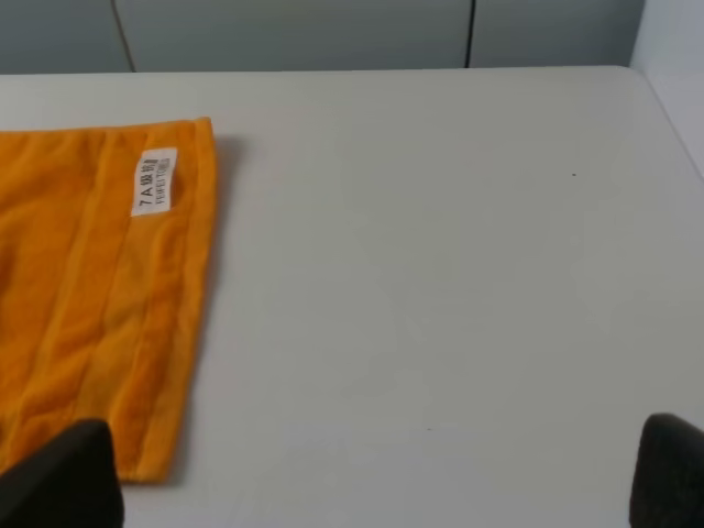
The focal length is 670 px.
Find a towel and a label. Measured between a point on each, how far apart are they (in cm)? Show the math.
Towel: at (108, 208), depth ≈ 49.2 cm
Label: at (155, 167), depth ≈ 51.8 cm
Difference in the image plane ≈ 4.3 cm
Depth difference = 51.8 - 49.2 = 2.6 cm
Distance = sqrt(difference in the image plane^2 + depth difference^2) = sqrt(4.3^2 + 2.6^2) = 5.0 cm
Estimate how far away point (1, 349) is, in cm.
41.3
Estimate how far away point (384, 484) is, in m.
0.372
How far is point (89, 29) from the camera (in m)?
0.692
